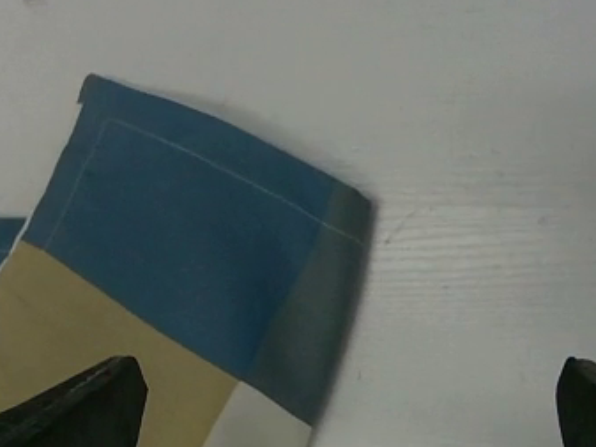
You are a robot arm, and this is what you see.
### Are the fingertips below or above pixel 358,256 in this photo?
below

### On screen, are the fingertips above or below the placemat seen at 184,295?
below

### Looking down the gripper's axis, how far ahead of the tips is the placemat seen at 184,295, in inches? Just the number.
5.3

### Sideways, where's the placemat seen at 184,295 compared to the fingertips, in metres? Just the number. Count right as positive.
-0.080

